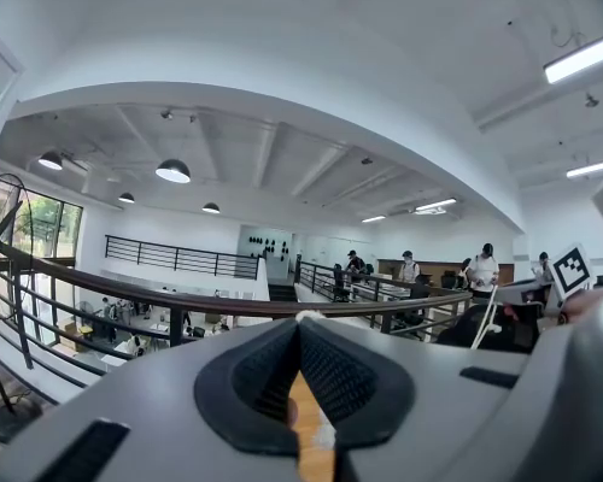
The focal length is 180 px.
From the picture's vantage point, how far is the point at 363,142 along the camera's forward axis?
1.220 meters

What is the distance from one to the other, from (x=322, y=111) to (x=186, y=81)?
84.2 cm

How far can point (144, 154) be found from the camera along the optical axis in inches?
142.40

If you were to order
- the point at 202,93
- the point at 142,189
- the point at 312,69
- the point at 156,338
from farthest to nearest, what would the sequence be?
the point at 142,189 → the point at 312,69 → the point at 202,93 → the point at 156,338

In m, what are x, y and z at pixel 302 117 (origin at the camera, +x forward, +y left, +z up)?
(1.027, -0.007, 0.800)

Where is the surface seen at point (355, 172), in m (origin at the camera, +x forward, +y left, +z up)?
(4.635, -1.470, 1.850)

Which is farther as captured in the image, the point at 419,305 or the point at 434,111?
the point at 434,111

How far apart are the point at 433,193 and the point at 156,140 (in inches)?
301.05

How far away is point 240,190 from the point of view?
621.7 centimetres

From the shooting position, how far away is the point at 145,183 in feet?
16.387

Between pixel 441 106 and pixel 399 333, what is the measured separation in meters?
2.402

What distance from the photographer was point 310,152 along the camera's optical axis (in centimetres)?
406.1

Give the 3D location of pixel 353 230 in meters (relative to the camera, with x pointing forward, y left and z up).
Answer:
(7.453, -2.209, 0.424)

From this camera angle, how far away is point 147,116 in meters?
2.386

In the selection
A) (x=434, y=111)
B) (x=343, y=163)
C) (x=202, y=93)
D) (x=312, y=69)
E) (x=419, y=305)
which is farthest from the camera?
(x=343, y=163)

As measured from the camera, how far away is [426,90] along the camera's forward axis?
1.386 meters

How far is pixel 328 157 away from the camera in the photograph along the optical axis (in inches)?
158.40

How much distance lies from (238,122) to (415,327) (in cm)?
417.5

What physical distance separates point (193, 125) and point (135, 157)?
100.78 inches

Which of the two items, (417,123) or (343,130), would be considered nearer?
(343,130)

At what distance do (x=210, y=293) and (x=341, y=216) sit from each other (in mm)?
6059

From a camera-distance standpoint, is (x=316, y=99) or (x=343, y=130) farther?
(x=343, y=130)

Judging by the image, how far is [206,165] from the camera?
472.4cm
